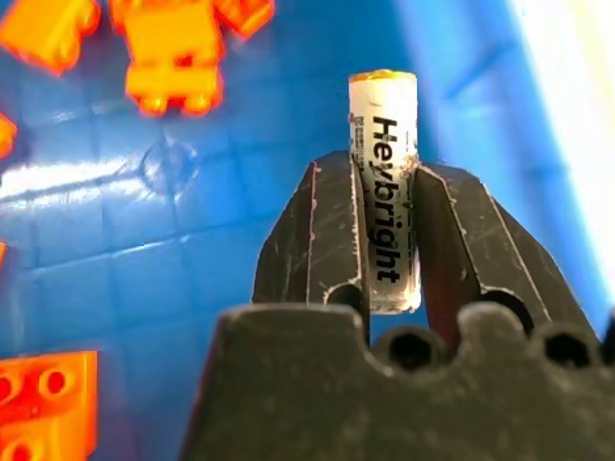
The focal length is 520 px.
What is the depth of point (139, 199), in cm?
18.2
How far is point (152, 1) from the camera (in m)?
0.19
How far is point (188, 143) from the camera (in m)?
0.19
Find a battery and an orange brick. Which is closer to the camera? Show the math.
Battery: at (382, 96), depth ≈ 9.6 cm
Orange brick: at (55, 11), depth ≈ 18.2 cm
Depths: 9.6 < 18.2
Closer: battery
